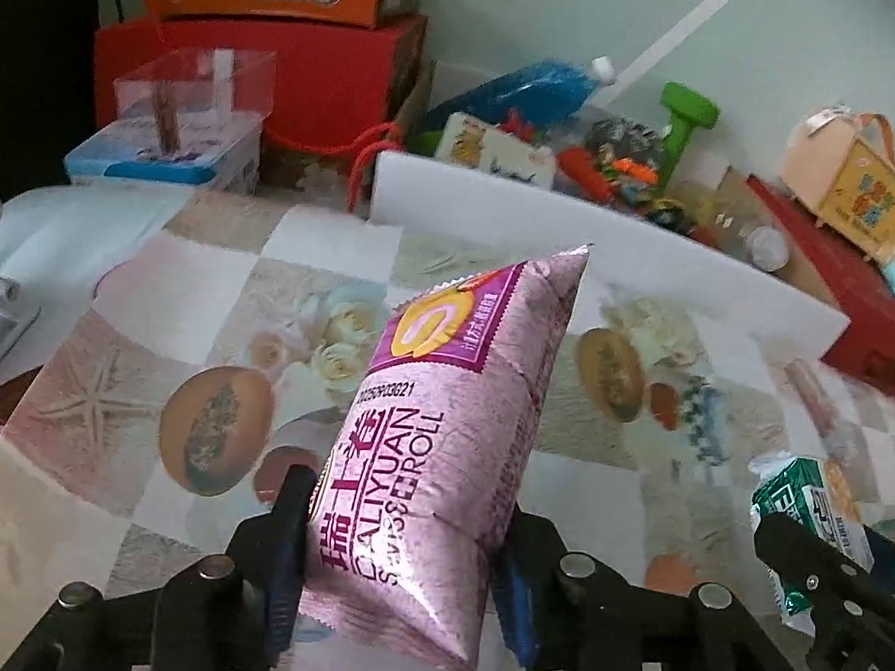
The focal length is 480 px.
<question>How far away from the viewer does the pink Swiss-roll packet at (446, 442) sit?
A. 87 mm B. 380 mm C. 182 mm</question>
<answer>A. 87 mm</answer>
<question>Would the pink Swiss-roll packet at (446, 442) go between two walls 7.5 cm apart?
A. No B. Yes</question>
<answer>B. Yes</answer>
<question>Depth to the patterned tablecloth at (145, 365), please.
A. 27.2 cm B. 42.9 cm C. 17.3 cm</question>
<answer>C. 17.3 cm</answer>
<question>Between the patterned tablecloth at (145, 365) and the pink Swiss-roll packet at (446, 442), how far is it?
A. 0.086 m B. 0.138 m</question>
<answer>B. 0.138 m</answer>
